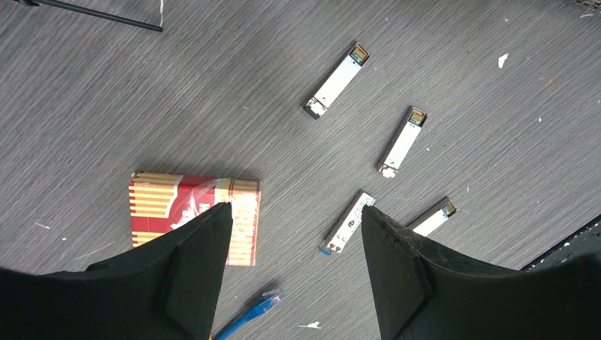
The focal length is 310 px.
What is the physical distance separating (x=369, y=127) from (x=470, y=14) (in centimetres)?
10.3

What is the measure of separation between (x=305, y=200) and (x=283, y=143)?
5.1 cm

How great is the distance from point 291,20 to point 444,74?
4.61 inches

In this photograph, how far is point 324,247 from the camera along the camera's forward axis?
26.2 cm

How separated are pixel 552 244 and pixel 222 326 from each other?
0.326 meters

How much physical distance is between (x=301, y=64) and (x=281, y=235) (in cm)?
13.7

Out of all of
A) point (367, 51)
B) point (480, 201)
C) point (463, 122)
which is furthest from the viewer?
point (480, 201)

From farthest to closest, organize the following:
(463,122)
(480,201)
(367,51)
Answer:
(480,201) > (463,122) > (367,51)

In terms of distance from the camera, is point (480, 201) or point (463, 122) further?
point (480, 201)

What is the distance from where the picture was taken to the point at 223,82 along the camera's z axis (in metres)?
0.210

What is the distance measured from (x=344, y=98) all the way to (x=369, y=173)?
0.064 metres

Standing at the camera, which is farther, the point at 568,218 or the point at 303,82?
the point at 568,218

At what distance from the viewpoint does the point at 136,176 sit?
215 millimetres

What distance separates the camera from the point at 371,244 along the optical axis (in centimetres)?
12.5

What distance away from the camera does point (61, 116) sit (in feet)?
0.675

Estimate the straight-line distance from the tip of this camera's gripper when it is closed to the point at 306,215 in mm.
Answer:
106

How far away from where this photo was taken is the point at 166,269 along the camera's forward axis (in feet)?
0.251

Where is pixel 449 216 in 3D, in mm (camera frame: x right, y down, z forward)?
(127, 38, 260)

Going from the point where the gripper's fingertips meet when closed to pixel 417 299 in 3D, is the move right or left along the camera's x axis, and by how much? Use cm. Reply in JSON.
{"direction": "right", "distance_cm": 3.2}

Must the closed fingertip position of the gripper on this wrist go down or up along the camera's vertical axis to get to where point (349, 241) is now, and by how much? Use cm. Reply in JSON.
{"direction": "down", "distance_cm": 4.2}

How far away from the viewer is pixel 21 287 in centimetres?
4.1

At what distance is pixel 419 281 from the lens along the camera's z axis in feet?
0.246

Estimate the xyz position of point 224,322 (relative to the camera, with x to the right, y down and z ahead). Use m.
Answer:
(-0.071, 0.141, 0.285)

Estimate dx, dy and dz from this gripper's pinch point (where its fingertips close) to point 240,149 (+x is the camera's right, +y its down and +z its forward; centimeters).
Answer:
(-4.2, -3.5, 7.8)

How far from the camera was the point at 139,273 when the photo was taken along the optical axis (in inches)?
2.55

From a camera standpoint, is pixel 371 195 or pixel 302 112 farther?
pixel 371 195

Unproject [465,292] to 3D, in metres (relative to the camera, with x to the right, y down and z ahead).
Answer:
(0.030, 0.022, 0.055)
